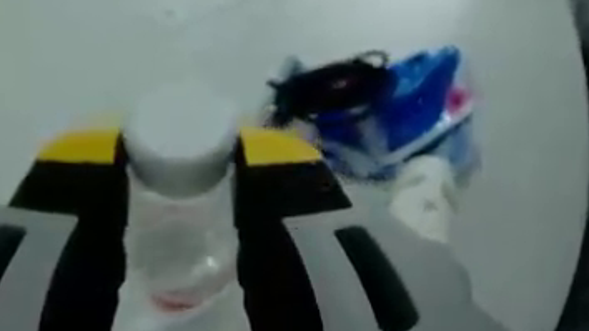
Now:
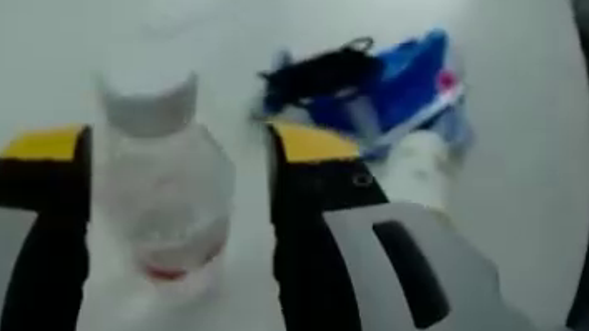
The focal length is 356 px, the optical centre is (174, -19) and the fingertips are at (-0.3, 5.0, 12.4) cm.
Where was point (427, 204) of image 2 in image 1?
[428, 235]
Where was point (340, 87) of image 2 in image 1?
[351, 103]
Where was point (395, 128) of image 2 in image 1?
[402, 148]
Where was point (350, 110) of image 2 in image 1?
[360, 128]
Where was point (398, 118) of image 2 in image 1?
[407, 138]
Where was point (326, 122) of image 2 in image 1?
[333, 138]
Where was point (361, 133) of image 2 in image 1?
[370, 153]
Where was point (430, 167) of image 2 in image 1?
[438, 196]
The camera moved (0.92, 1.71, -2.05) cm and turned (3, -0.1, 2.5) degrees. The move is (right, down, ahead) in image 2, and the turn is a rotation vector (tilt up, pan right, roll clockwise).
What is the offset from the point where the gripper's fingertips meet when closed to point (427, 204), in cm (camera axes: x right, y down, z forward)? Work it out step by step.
In image 1: (428, 235)
Lens distortion: too large to triangulate
Depth: about 13.0 cm
Right of the camera: about 14.2 cm
Down from the camera: about 12.5 cm
From the fingertips = (right, down, depth) - fingertips = (14.2, 12.5, 13.0) - (-0.3, 5.0, 12.4) = (14.5, 7.5, 0.6) cm
Between the fingers? no
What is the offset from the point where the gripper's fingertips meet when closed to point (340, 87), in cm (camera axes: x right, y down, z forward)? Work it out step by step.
In image 1: (351, 103)
Lens distortion: too large to triangulate
Depth: about 27.1 cm
Right of the camera: about 14.2 cm
Down from the camera: about 9.1 cm
From the fingertips = (right, down, depth) - fingertips = (14.2, 9.1, 27.1) - (-0.3, 5.0, 12.4) = (14.5, 4.1, 14.7) cm
Between the fingers? no
